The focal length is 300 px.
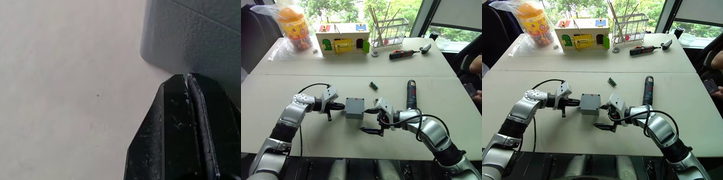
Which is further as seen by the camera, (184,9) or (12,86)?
(12,86)

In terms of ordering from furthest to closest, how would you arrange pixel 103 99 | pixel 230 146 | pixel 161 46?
pixel 103 99 > pixel 161 46 > pixel 230 146

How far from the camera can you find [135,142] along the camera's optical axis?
69 mm

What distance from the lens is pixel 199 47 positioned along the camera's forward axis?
0.241ft

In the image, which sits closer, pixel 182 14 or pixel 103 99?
pixel 182 14

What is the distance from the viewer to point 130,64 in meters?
0.108

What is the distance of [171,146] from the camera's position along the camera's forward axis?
0.207ft

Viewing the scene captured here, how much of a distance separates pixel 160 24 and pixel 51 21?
5.6 centimetres

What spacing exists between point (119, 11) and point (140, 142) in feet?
0.210

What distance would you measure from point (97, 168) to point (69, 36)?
0.159 feet

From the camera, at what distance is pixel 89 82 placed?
4.18 inches

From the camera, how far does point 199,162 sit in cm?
6.0

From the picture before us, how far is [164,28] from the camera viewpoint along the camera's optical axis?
0.240 ft

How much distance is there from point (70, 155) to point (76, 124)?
0.010 m

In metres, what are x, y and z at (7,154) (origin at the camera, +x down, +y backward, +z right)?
(0.020, -0.099, -0.034)

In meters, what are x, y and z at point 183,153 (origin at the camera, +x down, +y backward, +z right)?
(0.013, -0.061, 0.013)

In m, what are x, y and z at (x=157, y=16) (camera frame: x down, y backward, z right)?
(-0.018, -0.070, 0.009)

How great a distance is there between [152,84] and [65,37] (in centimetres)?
3.7

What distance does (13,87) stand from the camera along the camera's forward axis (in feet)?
0.348

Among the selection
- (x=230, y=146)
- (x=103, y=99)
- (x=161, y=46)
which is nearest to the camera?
(x=230, y=146)

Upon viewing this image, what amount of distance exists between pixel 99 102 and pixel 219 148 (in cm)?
5.1

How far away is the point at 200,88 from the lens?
0.080 m

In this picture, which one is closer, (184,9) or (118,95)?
(184,9)
